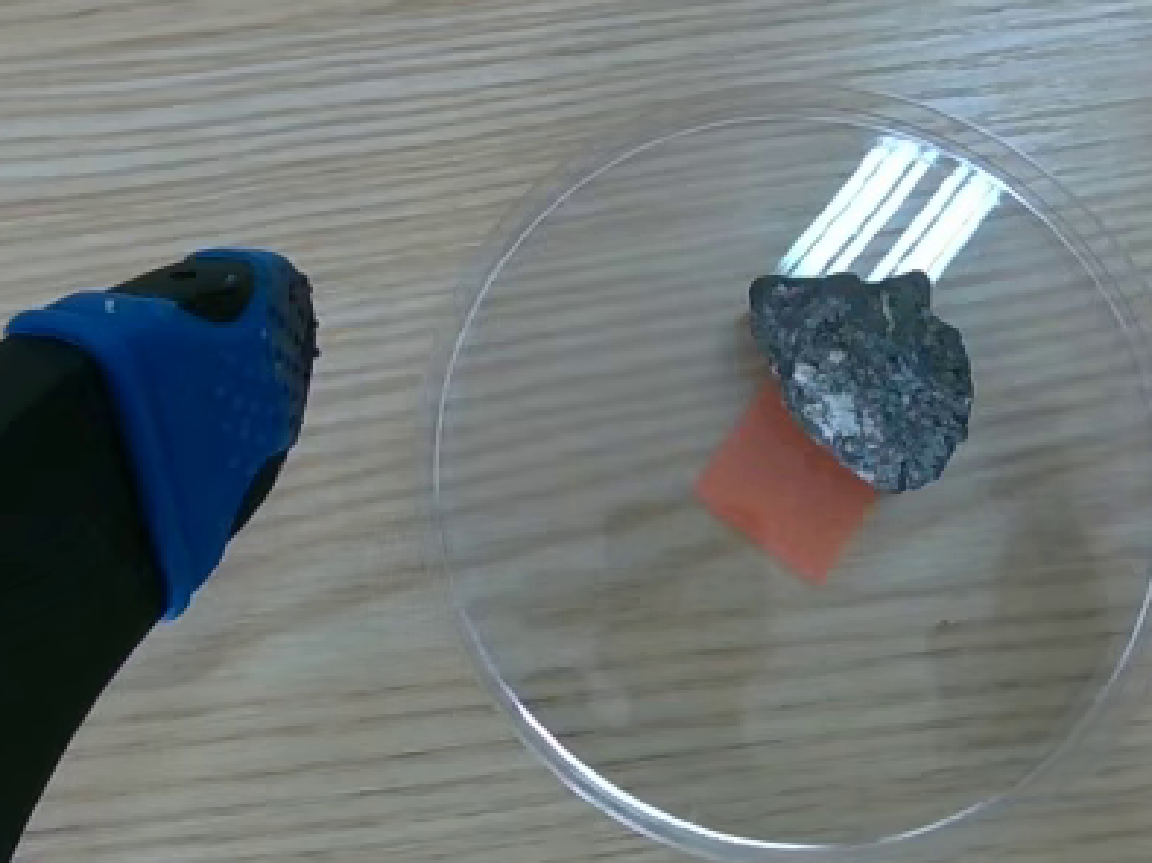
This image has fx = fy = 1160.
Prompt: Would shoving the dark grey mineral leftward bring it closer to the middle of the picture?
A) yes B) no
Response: A)

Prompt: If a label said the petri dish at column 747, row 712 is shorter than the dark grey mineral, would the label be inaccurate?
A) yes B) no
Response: A)

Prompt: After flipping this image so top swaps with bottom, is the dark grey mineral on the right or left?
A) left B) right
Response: B)

